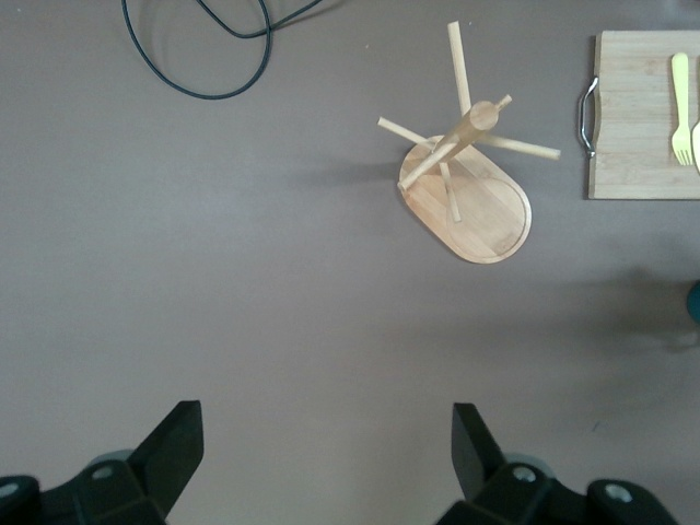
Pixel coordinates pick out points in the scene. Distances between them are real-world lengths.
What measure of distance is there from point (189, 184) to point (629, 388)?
0.753 m

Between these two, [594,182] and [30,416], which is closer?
[594,182]

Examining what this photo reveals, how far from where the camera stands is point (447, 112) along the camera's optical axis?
0.629m

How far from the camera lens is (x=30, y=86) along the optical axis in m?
0.628

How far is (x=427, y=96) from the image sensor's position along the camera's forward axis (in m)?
0.628

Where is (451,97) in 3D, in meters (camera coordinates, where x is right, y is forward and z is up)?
(0.145, 0.628, 0.252)

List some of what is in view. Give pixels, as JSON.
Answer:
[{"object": "cup", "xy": [695, 301]}]

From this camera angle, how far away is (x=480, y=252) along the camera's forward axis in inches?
25.09

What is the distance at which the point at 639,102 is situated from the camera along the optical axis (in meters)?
0.610

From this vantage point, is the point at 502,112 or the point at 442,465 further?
the point at 442,465

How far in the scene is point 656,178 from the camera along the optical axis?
2.032ft

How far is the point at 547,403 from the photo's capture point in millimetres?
664

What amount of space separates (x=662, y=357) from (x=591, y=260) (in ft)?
0.630

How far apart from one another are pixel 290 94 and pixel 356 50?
0.381ft

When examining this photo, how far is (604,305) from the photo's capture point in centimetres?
65.1

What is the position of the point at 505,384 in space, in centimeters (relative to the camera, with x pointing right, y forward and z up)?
(23.9, 66.2, -18.4)

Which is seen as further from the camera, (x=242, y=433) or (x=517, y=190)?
(x=242, y=433)

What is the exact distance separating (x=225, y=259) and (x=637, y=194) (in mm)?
623
